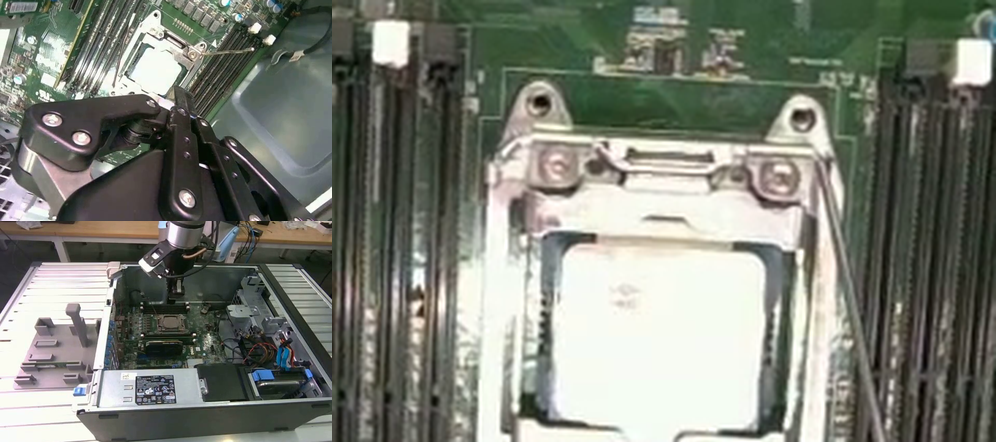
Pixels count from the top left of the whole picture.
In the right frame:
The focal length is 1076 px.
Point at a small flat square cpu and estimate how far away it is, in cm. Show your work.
Pixel: (655, 340)
Endpoints: (549, 335), (766, 349)
Apparent size = sqrt((766 - 549)^2 + (349 - 335)^2) = 217 px
Physical size: about 4.6 cm
Distance from the camera = focal length * physical size / apparent size = 1076 * 4.6 / 217 = 22.8 cm
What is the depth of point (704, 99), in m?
0.230
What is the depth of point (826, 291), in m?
0.232
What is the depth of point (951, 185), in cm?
22.7
